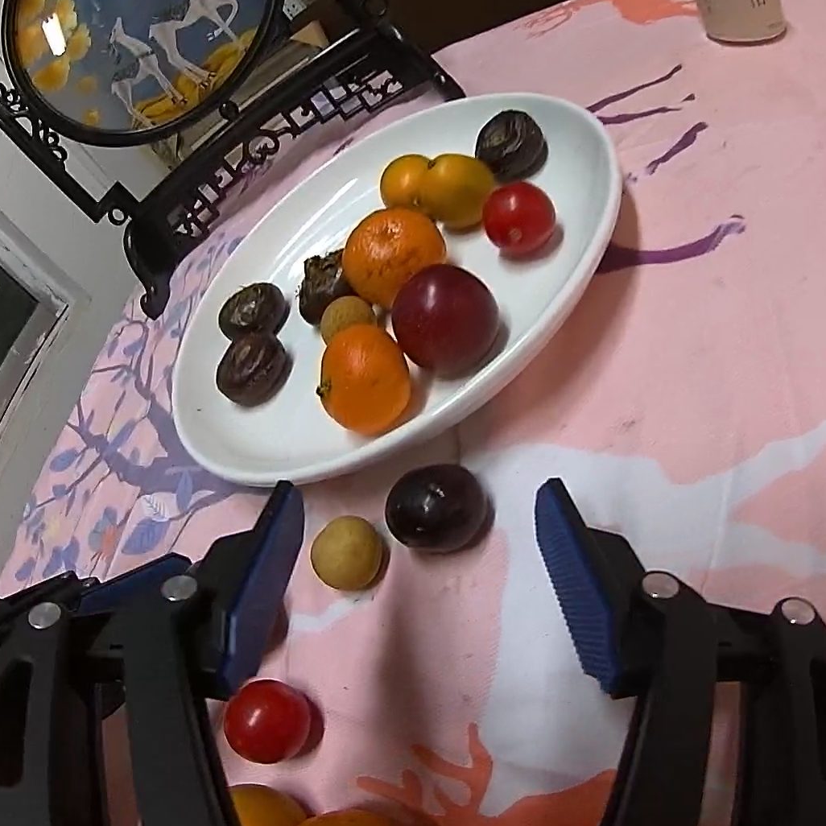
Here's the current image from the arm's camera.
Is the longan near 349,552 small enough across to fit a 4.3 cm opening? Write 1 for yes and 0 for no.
1

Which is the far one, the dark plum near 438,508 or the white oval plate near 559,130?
That's the white oval plate.

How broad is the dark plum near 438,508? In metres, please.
Close to 0.032 m.

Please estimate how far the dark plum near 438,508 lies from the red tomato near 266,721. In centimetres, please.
Roughly 9.0 cm.

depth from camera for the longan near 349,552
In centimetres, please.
It's 15.2 cm away.

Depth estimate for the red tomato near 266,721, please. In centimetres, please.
12.0 cm, roughly.

